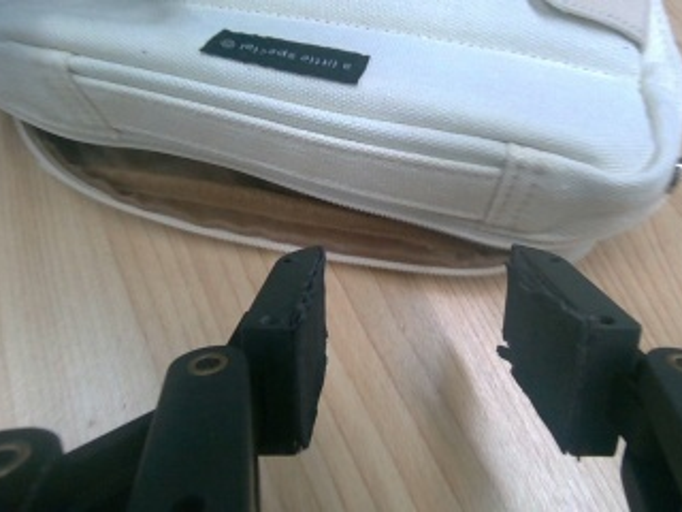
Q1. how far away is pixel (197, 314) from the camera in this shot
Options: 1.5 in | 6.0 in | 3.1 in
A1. 6.0 in

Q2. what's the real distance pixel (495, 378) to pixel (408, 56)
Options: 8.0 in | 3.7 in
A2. 3.7 in

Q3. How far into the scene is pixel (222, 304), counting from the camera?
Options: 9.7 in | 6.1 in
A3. 6.1 in

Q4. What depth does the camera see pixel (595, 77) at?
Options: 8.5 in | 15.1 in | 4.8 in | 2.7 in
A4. 4.8 in

